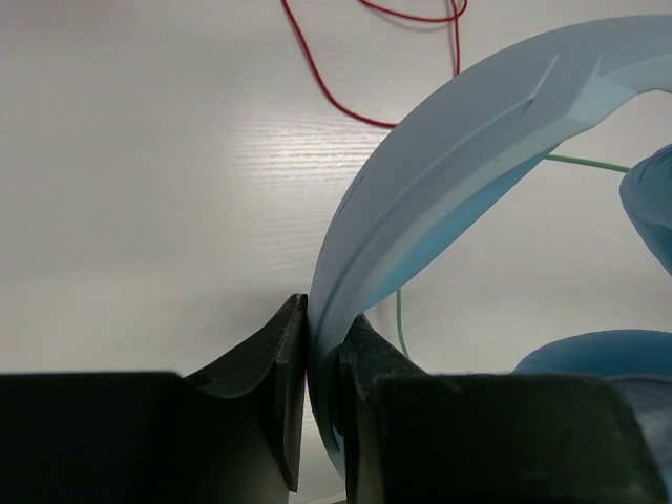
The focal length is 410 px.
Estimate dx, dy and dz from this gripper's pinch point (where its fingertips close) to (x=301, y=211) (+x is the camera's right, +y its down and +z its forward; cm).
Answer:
(-2.3, -5.2, 16.6)

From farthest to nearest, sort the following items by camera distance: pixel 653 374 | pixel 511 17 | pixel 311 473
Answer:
1. pixel 511 17
2. pixel 311 473
3. pixel 653 374

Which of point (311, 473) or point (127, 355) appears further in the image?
point (311, 473)

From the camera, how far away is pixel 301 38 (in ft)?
1.04

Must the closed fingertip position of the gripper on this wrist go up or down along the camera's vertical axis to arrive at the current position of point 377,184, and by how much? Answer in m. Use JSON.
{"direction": "up", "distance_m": 0.033}

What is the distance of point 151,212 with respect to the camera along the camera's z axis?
0.28 metres

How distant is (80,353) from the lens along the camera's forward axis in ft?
0.88

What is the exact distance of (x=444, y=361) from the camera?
34.8cm

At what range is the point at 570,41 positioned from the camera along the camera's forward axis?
3.27 inches

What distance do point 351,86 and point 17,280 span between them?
0.27m

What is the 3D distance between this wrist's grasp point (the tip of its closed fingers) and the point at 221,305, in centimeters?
16.8

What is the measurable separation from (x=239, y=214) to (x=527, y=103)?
250 mm

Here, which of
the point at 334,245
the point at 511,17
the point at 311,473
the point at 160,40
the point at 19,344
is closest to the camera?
the point at 334,245

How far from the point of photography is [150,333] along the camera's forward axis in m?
0.28

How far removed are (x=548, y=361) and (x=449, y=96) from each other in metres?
0.14

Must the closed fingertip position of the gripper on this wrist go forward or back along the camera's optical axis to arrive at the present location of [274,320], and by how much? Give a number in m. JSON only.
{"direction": "back", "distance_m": 0.034}

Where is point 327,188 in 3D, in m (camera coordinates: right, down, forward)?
(-0.009, -0.054, 0.322)

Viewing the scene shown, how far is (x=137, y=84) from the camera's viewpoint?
0.28 m

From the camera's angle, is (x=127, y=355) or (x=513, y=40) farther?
(x=513, y=40)

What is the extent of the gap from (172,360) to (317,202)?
0.16 meters

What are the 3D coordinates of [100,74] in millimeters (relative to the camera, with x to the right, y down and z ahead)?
(-163, -125, 277)

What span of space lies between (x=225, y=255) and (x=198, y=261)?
0.74 inches

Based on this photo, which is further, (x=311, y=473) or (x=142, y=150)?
(x=311, y=473)

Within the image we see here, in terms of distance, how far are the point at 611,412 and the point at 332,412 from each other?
85 millimetres

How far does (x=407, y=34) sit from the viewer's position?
1.134 feet

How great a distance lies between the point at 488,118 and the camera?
0.08 m

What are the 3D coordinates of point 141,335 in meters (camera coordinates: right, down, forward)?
(-0.136, 0.053, 0.280)
